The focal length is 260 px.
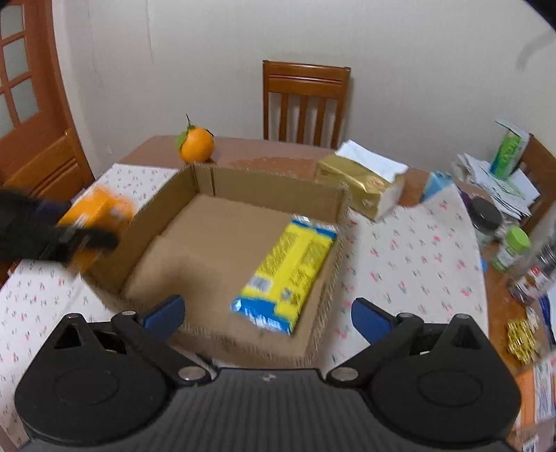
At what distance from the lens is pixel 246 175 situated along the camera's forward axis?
0.377 m

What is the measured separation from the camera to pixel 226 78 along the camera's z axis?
1093mm

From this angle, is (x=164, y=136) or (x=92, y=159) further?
(x=92, y=159)

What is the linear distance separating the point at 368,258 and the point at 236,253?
0.601 feet

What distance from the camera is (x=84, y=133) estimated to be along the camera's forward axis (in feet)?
5.006

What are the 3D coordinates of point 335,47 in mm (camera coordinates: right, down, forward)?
(286, -822, 868)

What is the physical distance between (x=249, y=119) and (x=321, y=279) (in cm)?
114.5

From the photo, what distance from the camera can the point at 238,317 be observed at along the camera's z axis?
0.267 meters

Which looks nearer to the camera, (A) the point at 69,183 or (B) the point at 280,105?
(A) the point at 69,183

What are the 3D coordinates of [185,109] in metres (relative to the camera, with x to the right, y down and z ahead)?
(-0.468, -0.717, 1.264)

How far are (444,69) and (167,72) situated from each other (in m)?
1.382

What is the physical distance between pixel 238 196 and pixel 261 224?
6.7 centimetres

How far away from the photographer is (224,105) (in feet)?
3.935

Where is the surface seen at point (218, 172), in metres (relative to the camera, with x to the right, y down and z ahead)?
(-0.079, -0.103, 0.389)

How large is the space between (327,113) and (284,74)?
0.264m

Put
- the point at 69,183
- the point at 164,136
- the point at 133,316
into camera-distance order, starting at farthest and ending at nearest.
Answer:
the point at 164,136
the point at 69,183
the point at 133,316

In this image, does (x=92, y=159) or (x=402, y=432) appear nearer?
(x=402, y=432)

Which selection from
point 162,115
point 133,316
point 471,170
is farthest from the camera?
point 162,115

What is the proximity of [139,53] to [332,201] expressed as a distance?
1452 mm

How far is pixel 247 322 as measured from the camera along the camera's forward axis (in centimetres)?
26.0

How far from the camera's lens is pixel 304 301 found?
0.270m

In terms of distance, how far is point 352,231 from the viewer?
38.4cm

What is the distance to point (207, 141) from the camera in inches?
19.90
